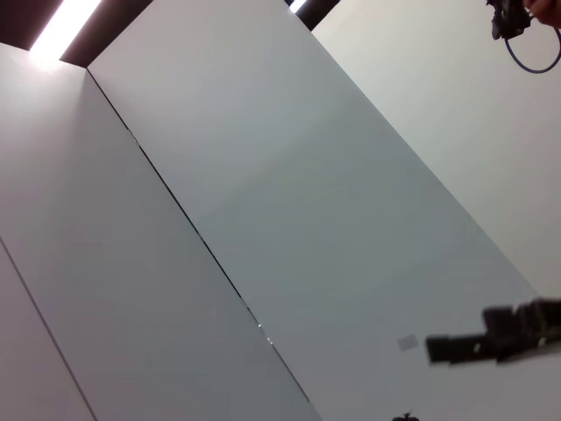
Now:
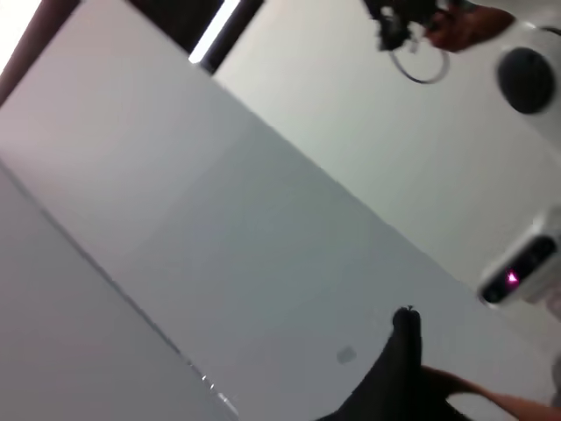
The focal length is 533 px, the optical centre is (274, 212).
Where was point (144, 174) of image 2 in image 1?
[240, 130]
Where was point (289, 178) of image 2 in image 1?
[384, 159]
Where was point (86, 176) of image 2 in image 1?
[185, 121]
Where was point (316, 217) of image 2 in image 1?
[403, 203]
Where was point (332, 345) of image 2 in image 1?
[395, 329]
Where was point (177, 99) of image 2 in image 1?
[286, 61]
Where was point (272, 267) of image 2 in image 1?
[349, 242]
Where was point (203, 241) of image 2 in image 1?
[286, 205]
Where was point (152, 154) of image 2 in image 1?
[252, 112]
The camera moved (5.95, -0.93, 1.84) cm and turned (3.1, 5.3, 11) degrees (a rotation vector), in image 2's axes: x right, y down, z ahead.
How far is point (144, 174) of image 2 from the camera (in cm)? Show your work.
In image 1: (240, 130)
Lens distortion: small
With the camera's turn undone = (240, 130) rotated by (-3.1, -5.3, -11) degrees = (178, 171)
Parallax in x = 178 - 144 = 34 px
Pixels from centre = 178 - 274 = -96 px
Depth = (focal length * move right - pixels from centre * move ahead) / parallax = (533 * 5.95 - (-96) * 1.84) / 34 = (3171.35 - (-176.64)) / 34 = 3347.99 / 34 = 98.5 cm
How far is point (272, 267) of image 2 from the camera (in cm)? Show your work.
In image 1: (349, 242)
Lens distortion: small
With the camera's turn undone = (349, 242) rotated by (-3.1, -5.3, -11) degrees = (307, 260)
Parallax in x = 307 - 272 = 35 px
Pixels from centre = 307 - 274 = 33 px
Depth = (focal length * move right - pixels from centre * move ahead) / parallax = (533 * 5.95 - 33 * 1.84) / 35 = (3171.35 - 60.72) / 35 = 3110.63 / 35 = 88.9 cm
